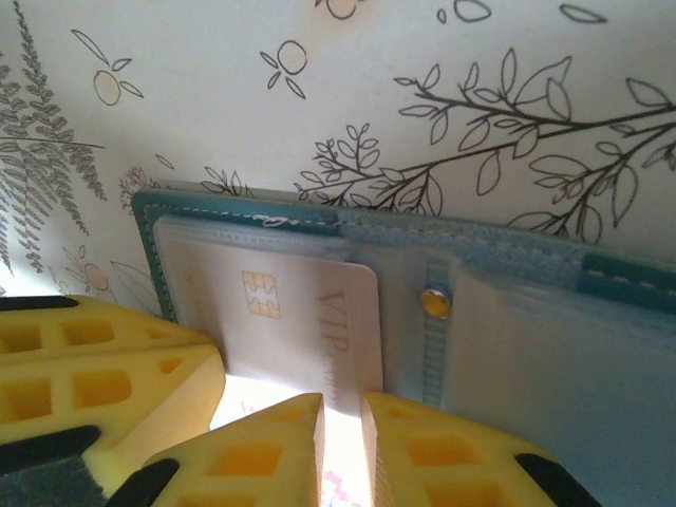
The arm brings its fingertips to the brass snap near (435, 304) by translating the gripper 1.6 centimeters to the right, 3.2 centimeters up and 0.7 centimeters back.
